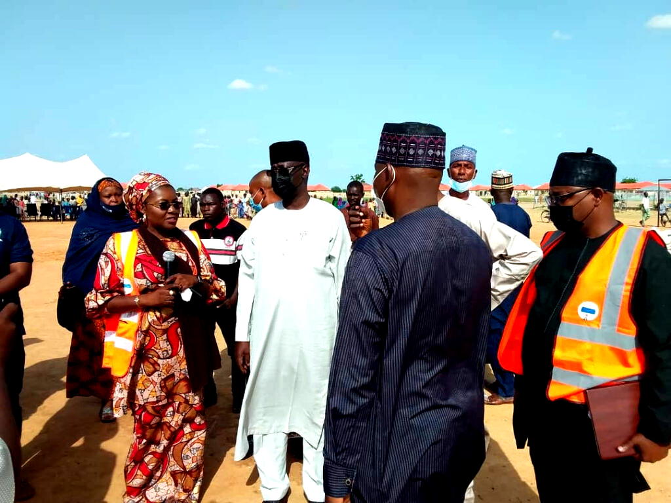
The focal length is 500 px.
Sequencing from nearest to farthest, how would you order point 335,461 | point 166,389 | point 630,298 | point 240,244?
point 335,461, point 630,298, point 166,389, point 240,244

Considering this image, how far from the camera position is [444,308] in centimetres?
169

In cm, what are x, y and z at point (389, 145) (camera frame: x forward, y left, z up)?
(185, -20, 39)

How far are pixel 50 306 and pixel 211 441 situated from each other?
712 centimetres

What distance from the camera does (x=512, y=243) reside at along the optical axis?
128 inches

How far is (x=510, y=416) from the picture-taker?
16.2 feet

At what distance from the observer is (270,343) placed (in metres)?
3.23

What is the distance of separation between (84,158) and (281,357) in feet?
87.9

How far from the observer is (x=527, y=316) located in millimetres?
2596

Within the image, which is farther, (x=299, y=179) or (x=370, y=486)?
(x=299, y=179)

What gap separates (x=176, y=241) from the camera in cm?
341

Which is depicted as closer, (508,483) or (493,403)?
(508,483)

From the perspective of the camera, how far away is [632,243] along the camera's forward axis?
7.22ft

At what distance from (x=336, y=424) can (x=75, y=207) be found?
119 feet

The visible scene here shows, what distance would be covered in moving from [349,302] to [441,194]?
1961mm

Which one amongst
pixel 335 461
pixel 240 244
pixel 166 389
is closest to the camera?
pixel 335 461

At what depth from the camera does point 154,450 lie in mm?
3361

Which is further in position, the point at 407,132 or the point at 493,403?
the point at 493,403

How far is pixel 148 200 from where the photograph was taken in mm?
3197

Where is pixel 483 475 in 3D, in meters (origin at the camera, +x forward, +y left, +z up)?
(3.85, -1.14, -1.72)

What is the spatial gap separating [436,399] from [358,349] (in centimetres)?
34

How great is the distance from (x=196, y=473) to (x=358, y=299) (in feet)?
8.27

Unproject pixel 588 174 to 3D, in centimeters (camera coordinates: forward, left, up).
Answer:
(238, -120, 37)
